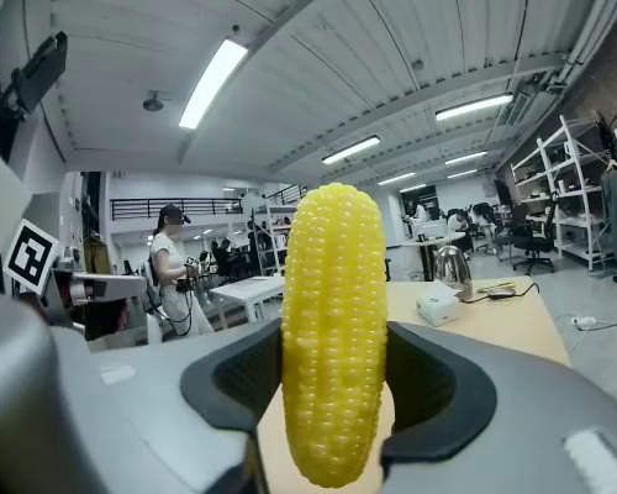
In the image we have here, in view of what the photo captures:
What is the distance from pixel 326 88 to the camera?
181.6cm

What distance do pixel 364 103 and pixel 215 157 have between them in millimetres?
2756

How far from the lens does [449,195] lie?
413.8 cm

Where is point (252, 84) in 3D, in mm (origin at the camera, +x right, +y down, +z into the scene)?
(-694, -1767, 1626)

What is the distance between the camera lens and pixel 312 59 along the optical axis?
136.6 cm

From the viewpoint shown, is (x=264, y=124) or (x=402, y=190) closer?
(x=264, y=124)

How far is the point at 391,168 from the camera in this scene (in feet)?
14.856

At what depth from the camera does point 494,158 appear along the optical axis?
3.201 meters

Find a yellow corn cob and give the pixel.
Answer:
[335,329]

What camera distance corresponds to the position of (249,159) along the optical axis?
3532 millimetres

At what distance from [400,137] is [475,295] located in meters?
3.870

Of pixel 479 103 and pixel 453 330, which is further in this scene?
pixel 479 103

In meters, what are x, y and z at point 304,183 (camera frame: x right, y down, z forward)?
(-0.146, -1.739, 4.942)

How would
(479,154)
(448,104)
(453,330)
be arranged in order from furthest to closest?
(479,154)
(448,104)
(453,330)

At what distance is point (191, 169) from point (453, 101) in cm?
463.8

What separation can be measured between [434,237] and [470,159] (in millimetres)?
3606

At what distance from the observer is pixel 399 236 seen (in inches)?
192.80

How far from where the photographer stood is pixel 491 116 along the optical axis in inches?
82.88
